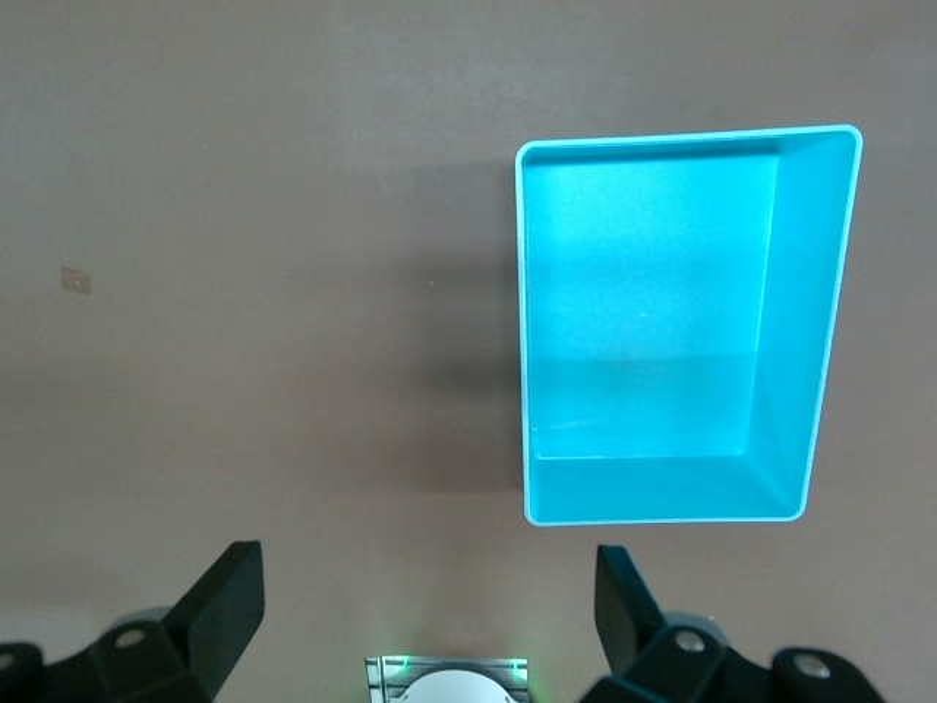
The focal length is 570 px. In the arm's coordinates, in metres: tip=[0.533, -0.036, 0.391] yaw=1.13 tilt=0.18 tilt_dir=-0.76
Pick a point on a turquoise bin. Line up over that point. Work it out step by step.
Turquoise bin: pixel (681, 257)
Spot straight below the gripper: (480, 297)
Error right in the picture ≈ 0.187 m
Error up in the picture ≈ 0.038 m
Picture right, in the arm's axes = (cos(yaw), sin(yaw)) = (cos(1.13), sin(1.13)) = (0.427, 0.904)
Picture up, in the arm's axes = (-sin(yaw), cos(yaw)) = (-0.904, 0.427)
Move = error right · picture right + error up · picture up = 0.187 · (0.427, 0.904) + 0.038 · (-0.904, 0.427) = (0.045, 0.185) m
Goal = tip + move = (0.533, -0.036) + (0.045, 0.185) = (0.578, 0.149) m
Length of the move = √(0.045² + 0.185²) = 0.190 m
Lined up to begin with (within 0.02 m)? 0.190 ≥ 0.02, so no
